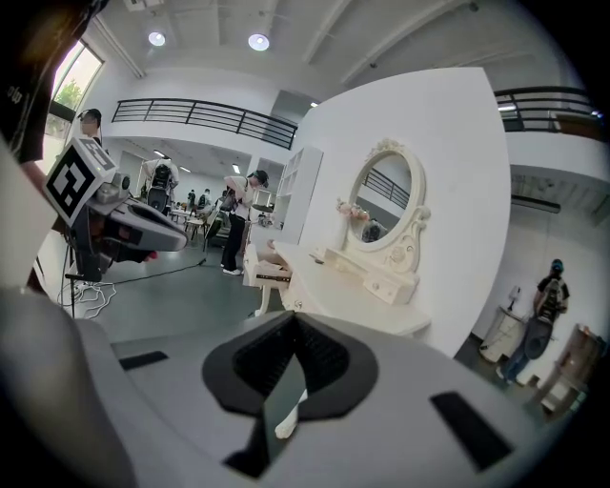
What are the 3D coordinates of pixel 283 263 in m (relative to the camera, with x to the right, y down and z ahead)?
(-0.109, 0.149, 1.023)

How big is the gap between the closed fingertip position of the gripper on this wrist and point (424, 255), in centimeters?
67.7

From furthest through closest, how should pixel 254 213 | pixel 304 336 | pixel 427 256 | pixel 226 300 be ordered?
pixel 254 213, pixel 226 300, pixel 427 256, pixel 304 336

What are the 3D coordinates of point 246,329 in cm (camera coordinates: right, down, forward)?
(-3.3, 5.5, 8.0)

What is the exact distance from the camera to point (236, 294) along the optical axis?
150.3cm

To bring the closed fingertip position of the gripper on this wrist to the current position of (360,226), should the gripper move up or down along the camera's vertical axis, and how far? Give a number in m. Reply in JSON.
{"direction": "up", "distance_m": 0.164}

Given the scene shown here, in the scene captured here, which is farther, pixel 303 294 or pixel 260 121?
pixel 260 121

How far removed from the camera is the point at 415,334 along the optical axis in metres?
0.403

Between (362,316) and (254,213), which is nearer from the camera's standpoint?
(362,316)

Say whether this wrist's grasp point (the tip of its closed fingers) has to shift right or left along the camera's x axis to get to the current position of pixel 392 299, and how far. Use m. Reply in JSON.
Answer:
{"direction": "right", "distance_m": 0.367}

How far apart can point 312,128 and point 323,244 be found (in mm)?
2509

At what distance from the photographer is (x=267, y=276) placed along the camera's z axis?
0.696m

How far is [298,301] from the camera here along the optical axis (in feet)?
1.822

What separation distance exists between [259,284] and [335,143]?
1.590m

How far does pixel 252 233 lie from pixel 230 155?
136.06 inches

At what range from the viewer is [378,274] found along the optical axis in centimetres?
56.4

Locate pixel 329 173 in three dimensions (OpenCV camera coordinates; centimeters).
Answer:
(32.3, -72.8, 141.7)

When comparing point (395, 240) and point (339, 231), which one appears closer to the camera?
point (395, 240)

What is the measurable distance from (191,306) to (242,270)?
3.252 feet

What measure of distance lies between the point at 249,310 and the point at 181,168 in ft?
17.844

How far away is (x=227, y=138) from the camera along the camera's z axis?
296.4 centimetres

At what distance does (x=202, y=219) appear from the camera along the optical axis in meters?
2.693

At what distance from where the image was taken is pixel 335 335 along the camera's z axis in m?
0.076

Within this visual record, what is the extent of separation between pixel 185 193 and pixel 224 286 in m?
4.428

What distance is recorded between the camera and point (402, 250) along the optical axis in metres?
0.580

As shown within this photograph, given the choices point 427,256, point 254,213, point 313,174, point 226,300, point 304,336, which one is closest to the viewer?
point 304,336

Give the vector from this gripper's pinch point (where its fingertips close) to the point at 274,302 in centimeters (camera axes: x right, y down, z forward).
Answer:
(-24.8, 59.1, 136.6)
